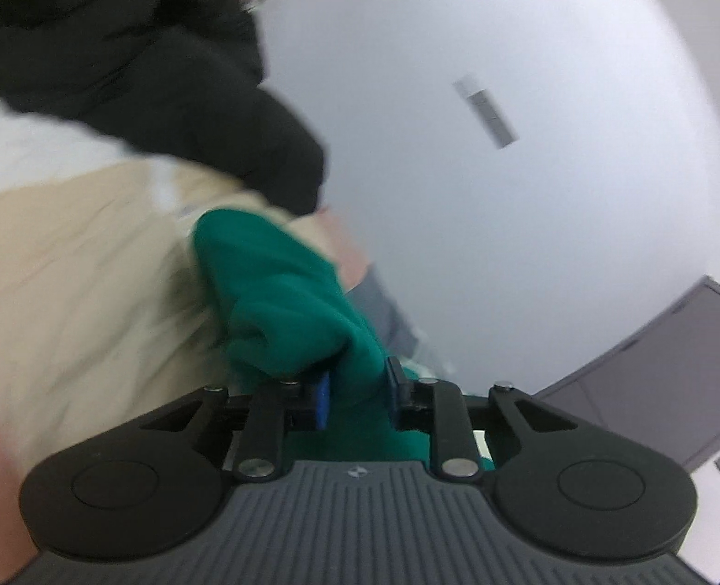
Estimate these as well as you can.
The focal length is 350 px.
The surface at (x=627, y=336) has a depth from the camera of 1.51 metres.
Comparing the surface at (x=271, y=185) with the surface at (x=400, y=219), the object at greater depth is the surface at (x=400, y=219).
The distance between the camera and the surface at (x=162, y=324) comes out to 0.22 metres.
Looking through the camera, the surface at (x=515, y=279) is about 1.53 metres away.
The estimated depth of the surface at (x=633, y=219) from the camera is 1.29 metres.
The surface at (x=637, y=347) sits 1.41 metres from the camera.
